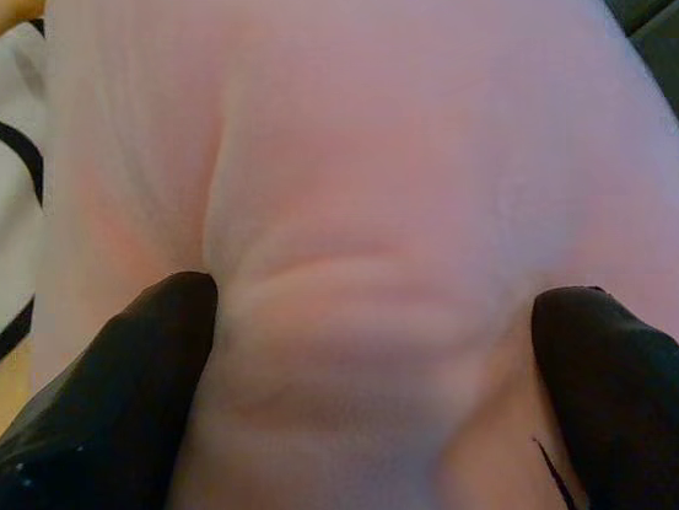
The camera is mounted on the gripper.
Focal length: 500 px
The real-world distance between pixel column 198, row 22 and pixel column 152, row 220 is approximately 0.040 m.
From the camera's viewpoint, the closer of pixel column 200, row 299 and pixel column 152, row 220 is pixel column 200, row 299.
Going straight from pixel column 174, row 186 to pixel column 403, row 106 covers 0.047 m.
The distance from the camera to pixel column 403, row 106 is 0.084 m.
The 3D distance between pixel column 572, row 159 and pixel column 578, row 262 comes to 0.021 m.
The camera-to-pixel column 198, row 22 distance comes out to 0.095 m.
